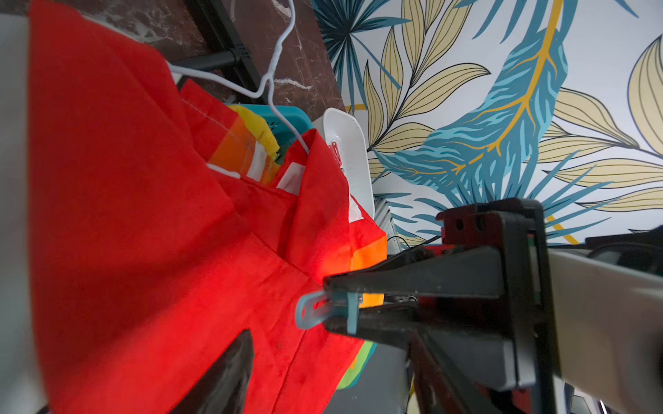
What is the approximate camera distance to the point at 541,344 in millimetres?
106

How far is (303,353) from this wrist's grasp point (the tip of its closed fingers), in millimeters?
82

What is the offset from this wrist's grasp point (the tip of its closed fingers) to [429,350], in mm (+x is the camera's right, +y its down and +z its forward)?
(33, -5, -16)

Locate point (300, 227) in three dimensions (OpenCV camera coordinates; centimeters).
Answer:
(-2.4, 1.6, 18.6)

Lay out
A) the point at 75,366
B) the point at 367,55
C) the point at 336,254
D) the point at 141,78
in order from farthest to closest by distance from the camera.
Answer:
the point at 367,55 > the point at 336,254 > the point at 141,78 > the point at 75,366

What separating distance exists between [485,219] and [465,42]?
0.579 meters

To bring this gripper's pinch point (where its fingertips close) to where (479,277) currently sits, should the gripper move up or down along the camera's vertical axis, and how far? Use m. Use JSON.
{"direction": "up", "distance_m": 0.021}

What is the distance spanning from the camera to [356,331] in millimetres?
104

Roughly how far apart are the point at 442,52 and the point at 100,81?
64.4 cm

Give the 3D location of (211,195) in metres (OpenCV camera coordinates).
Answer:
(-0.061, -0.005, 0.118)

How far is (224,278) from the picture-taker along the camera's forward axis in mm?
133

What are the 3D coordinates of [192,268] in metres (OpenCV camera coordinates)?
(-0.070, 0.030, 0.118)

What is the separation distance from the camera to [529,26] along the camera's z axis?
0.461m

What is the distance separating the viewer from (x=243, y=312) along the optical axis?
0.469 ft

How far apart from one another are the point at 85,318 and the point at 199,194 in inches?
2.41

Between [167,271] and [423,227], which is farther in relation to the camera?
[423,227]

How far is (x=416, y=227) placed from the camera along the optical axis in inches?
30.86

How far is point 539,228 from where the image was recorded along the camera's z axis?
11.1cm

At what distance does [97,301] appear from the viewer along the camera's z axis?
0.305ft

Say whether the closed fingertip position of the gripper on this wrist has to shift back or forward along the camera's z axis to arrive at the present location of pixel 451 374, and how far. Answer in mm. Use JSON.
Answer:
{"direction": "back", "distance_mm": 27}

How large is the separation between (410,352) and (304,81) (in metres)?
0.537

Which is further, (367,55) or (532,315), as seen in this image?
(367,55)

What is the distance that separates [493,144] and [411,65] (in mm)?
275

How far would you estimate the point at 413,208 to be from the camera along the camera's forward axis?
2.492ft

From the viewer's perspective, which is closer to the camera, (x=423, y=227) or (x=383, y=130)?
(x=383, y=130)

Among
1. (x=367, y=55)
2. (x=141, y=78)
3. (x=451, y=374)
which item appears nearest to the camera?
(x=451, y=374)

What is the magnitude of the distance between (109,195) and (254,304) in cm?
9.2
